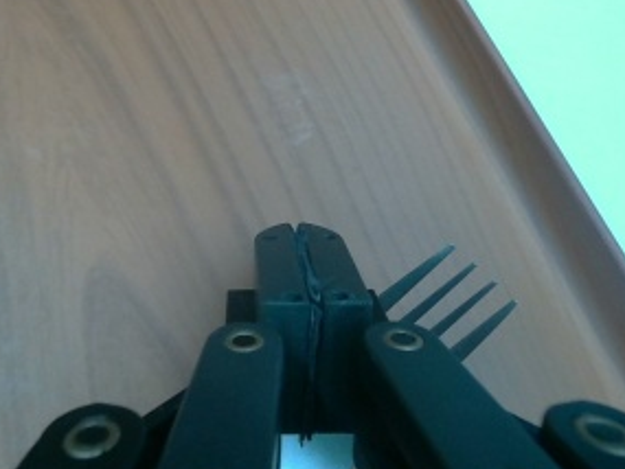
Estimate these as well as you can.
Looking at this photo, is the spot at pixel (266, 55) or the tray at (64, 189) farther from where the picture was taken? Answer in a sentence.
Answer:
Given the spot at pixel (266, 55) and the tray at (64, 189), the farther one from the lens is the spot at pixel (266, 55).
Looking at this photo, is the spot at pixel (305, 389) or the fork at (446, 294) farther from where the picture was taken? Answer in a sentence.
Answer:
Given the spot at pixel (305, 389) and the fork at (446, 294), the farther one from the lens is the fork at (446, 294).
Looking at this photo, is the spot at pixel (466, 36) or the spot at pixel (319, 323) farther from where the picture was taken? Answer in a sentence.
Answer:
Given the spot at pixel (466, 36) and the spot at pixel (319, 323), the farther one from the lens is the spot at pixel (466, 36).
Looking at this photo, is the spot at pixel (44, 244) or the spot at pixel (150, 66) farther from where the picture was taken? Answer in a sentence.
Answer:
Given the spot at pixel (44, 244) and the spot at pixel (150, 66), the farther one from the lens is the spot at pixel (150, 66).
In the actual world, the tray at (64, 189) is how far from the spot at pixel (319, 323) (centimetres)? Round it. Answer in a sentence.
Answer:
The distance of the tray at (64, 189) from the spot at pixel (319, 323) is about 8 cm.
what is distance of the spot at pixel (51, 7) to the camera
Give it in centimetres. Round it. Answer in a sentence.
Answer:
In camera coordinates, the spot at pixel (51, 7) has a depth of 13 cm.
